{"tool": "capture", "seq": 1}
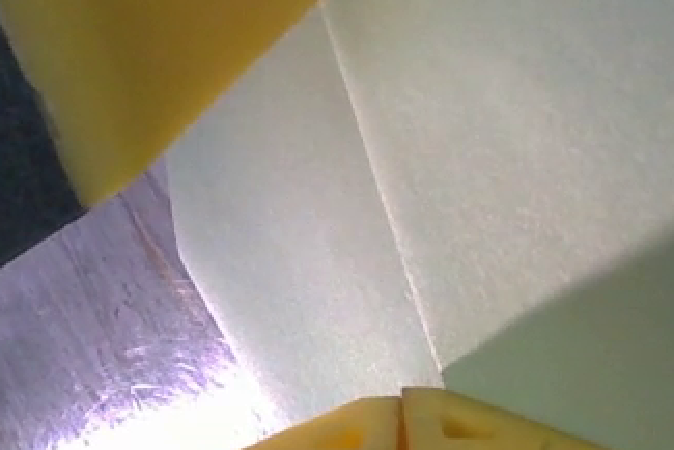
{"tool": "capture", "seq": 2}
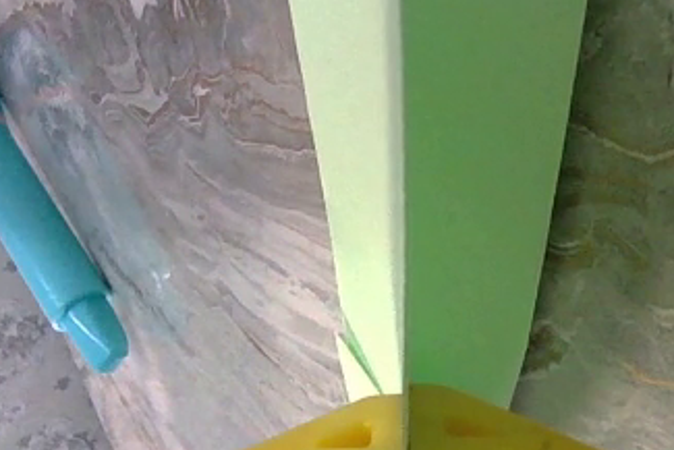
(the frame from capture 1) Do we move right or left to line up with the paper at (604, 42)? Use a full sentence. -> To reach the paper at (604, 42), the hand has to go right.
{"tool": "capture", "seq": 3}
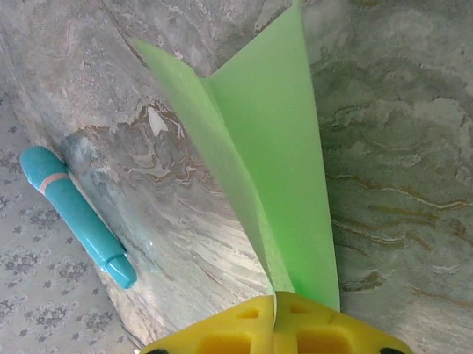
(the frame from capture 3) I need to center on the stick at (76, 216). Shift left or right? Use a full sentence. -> The stick at (76, 216) lies to the gripper's left.
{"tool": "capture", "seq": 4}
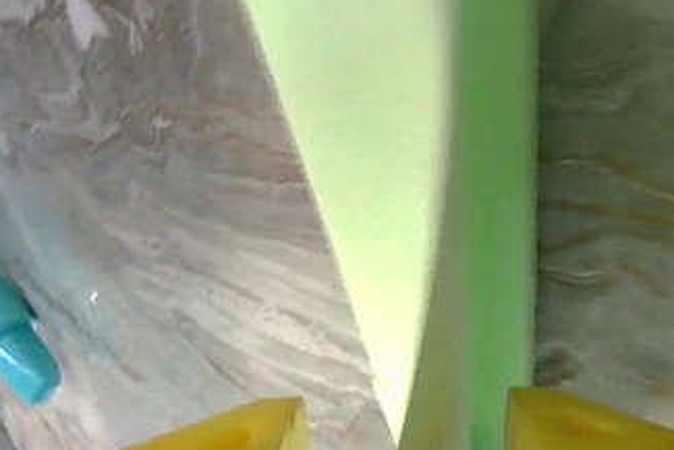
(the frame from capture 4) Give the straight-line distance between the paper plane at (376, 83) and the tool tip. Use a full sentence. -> Measured at the fingertips, my distance to the paper plane at (376, 83) is 0.059 m.
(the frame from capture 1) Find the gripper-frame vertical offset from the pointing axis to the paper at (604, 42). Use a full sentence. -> In the eye-in-hand camera, the up/down gap between the gripper's aim and the paper at (604, 42) is 0.050 m up.
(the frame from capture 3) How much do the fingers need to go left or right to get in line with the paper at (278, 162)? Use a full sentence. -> The side-to-side move that centers the gripper on the paper at (278, 162) is 0.002 m right.
